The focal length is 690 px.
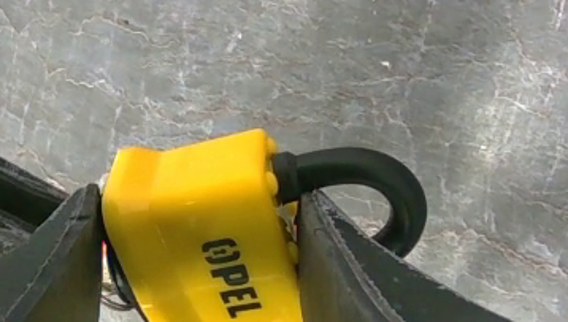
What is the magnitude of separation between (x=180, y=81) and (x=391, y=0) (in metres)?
0.107

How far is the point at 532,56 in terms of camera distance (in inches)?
9.03

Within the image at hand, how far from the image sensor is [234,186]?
0.438 ft

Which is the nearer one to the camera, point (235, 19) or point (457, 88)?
point (457, 88)

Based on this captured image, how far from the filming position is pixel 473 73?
0.787ft

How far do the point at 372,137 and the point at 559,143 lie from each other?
64mm

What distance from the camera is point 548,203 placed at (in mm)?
226

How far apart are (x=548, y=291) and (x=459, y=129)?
0.058 m

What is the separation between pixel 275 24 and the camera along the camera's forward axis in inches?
11.20

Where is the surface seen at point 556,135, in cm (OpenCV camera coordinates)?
(8.5, -0.8, 22.5)

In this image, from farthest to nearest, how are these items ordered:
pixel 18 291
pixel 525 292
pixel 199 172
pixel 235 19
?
pixel 235 19
pixel 525 292
pixel 199 172
pixel 18 291

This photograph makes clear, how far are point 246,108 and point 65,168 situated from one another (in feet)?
0.403

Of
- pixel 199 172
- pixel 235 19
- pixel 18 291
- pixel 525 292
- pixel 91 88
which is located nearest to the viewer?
pixel 18 291

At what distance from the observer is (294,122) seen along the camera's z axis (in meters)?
0.279

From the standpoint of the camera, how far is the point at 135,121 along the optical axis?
1.081ft

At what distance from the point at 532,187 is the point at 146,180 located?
13.9 cm

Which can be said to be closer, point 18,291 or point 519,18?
point 18,291

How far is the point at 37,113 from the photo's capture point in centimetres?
37.3

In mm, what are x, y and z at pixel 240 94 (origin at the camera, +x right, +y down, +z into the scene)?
(-20, -29, 294)

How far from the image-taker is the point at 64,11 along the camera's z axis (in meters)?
0.362

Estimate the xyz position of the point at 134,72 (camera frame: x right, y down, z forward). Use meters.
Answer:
(-0.074, -0.044, 0.330)

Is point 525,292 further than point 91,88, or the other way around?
point 91,88

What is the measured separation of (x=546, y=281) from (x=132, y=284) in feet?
0.465
